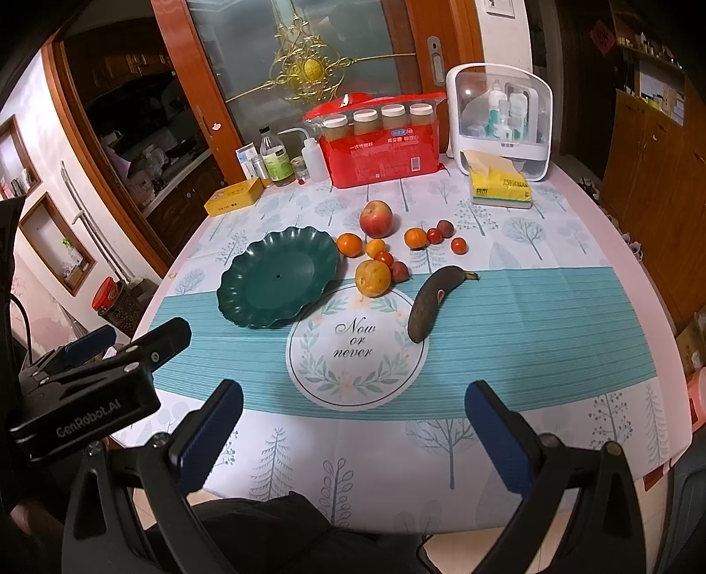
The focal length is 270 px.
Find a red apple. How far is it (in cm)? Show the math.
Location: (376, 218)
Edge pixels: (359, 219), (392, 219)
Apparent span = 392 - 359 = 33 px
Real span ≈ 6.0 cm
Depth = focal length * real span / apparent span = 270 * 6.0 / 33 = 49.1 cm
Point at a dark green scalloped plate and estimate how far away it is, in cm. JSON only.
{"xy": [283, 272], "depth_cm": 48.9}
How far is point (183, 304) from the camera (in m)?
0.515
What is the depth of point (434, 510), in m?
0.218
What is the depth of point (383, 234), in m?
0.483
